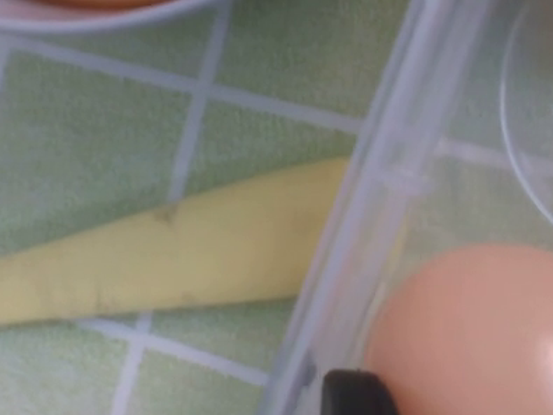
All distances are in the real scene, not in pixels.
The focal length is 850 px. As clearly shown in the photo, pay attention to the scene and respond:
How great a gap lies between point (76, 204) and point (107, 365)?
0.032m

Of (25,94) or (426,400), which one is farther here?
(25,94)

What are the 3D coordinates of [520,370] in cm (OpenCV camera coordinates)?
(3.1, 2.1, 11.0)

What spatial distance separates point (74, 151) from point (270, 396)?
2.34 inches

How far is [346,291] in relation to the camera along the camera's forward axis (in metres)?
0.150

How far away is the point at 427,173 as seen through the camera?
14.6 cm

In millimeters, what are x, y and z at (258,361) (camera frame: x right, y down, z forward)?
(-3, 28, 156)

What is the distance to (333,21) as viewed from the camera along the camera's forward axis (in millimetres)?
150

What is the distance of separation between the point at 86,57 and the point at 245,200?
4.2 cm

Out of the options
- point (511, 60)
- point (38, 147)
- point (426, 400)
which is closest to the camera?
point (426, 400)

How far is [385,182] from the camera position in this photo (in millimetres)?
148

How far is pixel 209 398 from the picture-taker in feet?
0.520

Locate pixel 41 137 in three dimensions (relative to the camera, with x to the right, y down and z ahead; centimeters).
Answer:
(-4.5, -1.4, 16.3)

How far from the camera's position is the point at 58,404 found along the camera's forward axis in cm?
16.5

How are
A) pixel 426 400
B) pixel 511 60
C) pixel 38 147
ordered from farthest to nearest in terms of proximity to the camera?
pixel 38 147, pixel 511 60, pixel 426 400

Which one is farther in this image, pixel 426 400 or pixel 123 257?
pixel 123 257

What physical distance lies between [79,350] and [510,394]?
8.7 centimetres

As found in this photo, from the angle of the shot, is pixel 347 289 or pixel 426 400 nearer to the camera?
pixel 426 400

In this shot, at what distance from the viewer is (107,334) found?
162mm

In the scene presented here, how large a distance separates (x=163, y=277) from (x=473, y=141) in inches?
2.32

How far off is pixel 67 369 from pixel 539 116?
9.8cm

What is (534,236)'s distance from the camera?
0.471 feet

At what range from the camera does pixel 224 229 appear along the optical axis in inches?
5.94
